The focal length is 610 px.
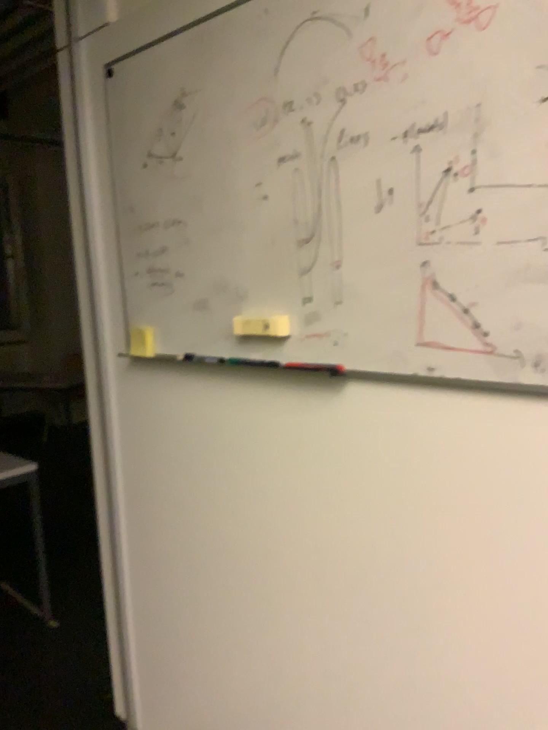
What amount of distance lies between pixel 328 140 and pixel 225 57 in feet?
1.12

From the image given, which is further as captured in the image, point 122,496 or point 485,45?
point 122,496

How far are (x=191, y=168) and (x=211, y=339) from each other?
0.40 metres

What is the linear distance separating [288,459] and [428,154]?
69 cm

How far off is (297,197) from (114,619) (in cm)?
145

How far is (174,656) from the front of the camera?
69.5 inches

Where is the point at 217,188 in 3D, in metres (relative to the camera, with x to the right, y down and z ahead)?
(-0.12, -0.38, 1.37)

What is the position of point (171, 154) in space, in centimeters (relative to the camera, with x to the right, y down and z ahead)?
(-24, -48, 146)

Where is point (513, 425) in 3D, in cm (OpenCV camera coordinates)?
(39, 11, 99)

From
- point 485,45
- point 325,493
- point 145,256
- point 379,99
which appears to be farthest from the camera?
point 145,256

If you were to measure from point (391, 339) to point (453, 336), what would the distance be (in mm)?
123

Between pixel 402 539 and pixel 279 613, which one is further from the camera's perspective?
pixel 279 613

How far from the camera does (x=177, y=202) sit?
1.47 m

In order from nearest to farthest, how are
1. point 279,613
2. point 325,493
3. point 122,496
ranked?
point 325,493, point 279,613, point 122,496

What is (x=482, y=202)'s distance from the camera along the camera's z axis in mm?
965

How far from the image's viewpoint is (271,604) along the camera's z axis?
4.76 feet

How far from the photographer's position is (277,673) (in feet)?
4.85

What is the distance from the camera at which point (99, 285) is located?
1695mm

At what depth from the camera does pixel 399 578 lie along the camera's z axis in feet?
3.90

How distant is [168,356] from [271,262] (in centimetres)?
43

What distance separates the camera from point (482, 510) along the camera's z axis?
1.05 m

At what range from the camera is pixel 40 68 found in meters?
2.48

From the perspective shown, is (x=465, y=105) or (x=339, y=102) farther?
(x=339, y=102)
